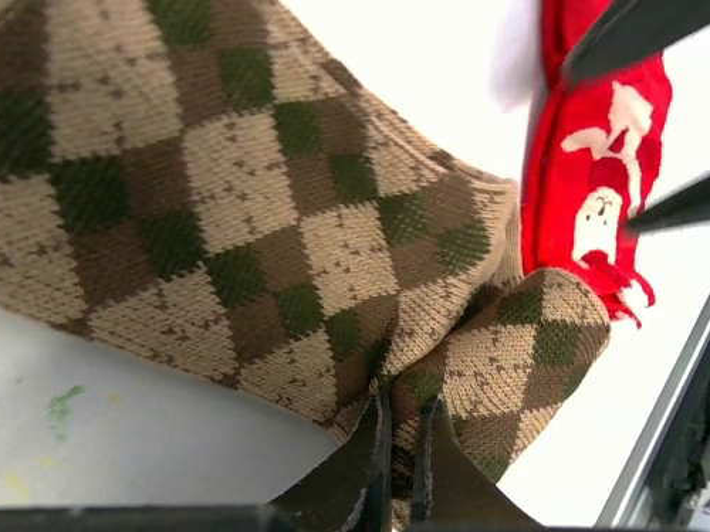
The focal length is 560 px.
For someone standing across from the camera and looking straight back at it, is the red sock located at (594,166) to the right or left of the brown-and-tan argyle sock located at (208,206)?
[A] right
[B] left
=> B
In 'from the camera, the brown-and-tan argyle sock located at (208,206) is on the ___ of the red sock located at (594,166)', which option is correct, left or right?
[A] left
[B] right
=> A
